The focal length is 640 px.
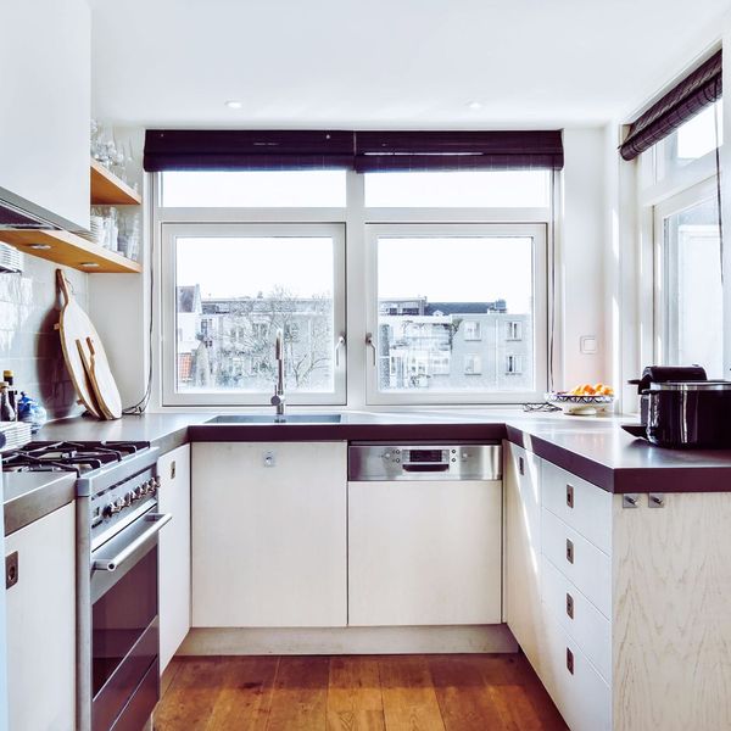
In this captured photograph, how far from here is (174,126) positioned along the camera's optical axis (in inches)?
118

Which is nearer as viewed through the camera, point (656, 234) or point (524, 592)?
point (524, 592)

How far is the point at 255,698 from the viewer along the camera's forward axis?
2.21 meters

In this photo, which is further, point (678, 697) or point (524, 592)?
point (524, 592)

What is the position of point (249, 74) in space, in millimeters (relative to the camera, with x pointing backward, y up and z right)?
(-2492, 1124, -450)

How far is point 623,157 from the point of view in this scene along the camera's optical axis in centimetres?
291

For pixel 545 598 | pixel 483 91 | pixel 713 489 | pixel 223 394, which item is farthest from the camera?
pixel 223 394

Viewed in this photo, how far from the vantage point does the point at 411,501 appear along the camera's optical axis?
249 cm

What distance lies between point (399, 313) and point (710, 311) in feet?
4.46

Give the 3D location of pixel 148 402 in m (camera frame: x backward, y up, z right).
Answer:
(-3.09, -0.18, -1.04)

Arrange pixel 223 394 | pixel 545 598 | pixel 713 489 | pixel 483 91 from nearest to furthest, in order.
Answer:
pixel 713 489 < pixel 545 598 < pixel 483 91 < pixel 223 394

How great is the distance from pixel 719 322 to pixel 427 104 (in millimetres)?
1481

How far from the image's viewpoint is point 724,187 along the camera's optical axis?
214cm

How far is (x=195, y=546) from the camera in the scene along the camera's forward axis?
2469 millimetres

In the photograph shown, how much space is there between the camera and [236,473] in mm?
2479

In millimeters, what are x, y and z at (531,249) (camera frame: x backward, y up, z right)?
(-3221, 582, 831)

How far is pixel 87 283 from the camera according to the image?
120 inches

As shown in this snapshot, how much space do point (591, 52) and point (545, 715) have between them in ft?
7.57

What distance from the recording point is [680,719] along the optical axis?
1497 millimetres

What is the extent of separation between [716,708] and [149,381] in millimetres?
2558

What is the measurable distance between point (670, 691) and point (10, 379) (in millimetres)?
2057

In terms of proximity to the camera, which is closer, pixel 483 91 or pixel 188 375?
pixel 483 91

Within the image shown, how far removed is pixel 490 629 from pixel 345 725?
766 millimetres
